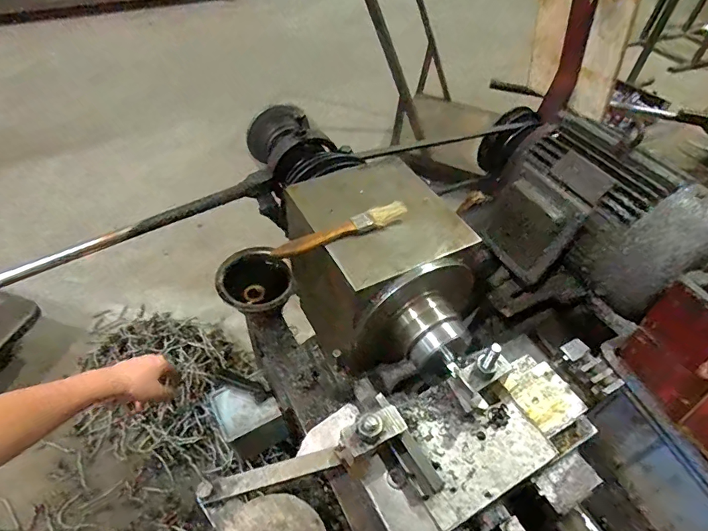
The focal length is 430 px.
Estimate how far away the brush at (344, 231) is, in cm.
44.6
